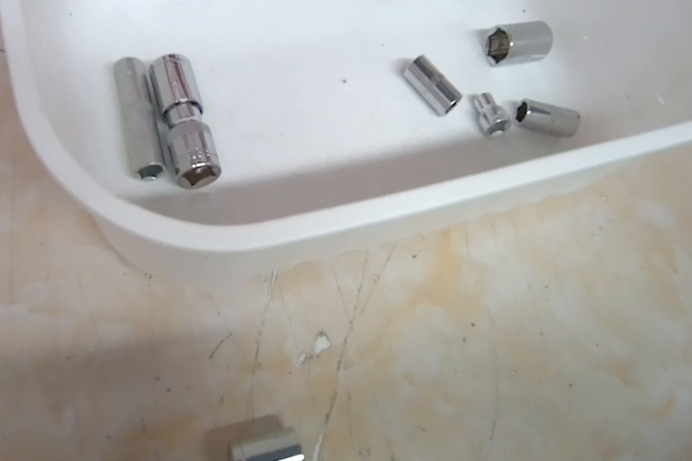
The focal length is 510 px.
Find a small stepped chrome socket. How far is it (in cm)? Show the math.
Pixel: (174, 84)
Edges: (167, 55), (201, 187)
Apparent span = sqrt((201 - 167)^2 + (187 - 55)^2) = 136 px
Actual span: about 5.0 cm
Distance = focal length * actual span / apparent span = 510 * 5.0 / 136 = 18.8 cm
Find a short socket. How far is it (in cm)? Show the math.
Pixel: (518, 42)
Edges: (487, 46), (552, 39)
Apparent span = sqrt((552 - 487)^2 + (46 - 39)^2) = 65 px
Actual span: about 3.1 cm
Distance = focal length * actual span / apparent span = 510 * 3.1 / 65 = 24.3 cm
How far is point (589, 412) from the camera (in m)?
0.19
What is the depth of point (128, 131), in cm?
18.7
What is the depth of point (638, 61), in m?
0.22
